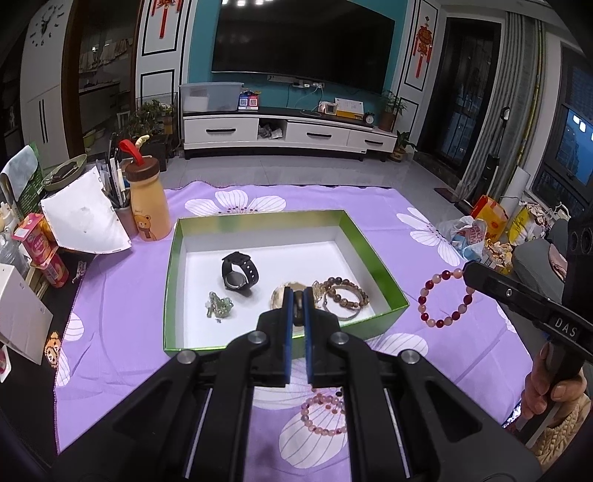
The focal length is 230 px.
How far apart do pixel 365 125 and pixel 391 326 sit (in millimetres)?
2097

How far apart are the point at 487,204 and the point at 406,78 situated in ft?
5.74

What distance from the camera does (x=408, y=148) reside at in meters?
2.54

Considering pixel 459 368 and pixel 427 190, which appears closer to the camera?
pixel 459 368

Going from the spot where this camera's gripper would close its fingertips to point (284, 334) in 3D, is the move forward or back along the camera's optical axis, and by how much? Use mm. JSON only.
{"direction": "back", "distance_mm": 49}

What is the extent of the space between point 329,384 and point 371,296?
0.28m

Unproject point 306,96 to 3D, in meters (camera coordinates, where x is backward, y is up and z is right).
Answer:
(-1.873, 1.310, 0.093)

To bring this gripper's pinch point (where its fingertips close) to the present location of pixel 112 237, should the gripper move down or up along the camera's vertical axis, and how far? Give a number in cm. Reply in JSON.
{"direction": "up", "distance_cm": 3.0}

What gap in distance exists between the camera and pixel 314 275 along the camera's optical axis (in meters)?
0.36

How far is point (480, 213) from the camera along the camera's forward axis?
1163mm

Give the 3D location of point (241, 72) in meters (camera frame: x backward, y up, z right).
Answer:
(-1.522, 1.368, -0.460)

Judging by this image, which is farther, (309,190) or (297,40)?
(297,40)

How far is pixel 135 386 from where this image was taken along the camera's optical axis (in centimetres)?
17.2

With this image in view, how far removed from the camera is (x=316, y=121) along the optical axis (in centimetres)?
176.1

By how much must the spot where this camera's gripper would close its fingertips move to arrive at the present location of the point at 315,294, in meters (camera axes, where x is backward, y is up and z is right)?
(-0.189, -0.050, 0.028)

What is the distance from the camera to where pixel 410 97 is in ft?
6.79

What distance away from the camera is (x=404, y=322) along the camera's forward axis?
308mm

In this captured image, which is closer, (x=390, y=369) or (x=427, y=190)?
(x=390, y=369)

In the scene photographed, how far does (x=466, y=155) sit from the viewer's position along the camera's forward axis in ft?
6.31

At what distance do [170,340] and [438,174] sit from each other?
2988mm

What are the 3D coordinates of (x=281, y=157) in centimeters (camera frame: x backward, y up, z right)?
(-189.6, 67.6, -13.3)

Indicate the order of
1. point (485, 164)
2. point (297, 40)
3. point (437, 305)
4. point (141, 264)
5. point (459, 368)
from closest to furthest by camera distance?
point (459, 368)
point (141, 264)
point (437, 305)
point (297, 40)
point (485, 164)

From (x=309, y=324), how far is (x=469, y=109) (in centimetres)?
323.2

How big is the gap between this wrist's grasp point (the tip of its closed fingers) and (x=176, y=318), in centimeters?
18.1

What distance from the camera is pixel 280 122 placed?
70.70 inches

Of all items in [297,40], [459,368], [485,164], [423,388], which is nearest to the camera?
[423,388]

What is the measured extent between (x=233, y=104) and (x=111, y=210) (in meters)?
1.56
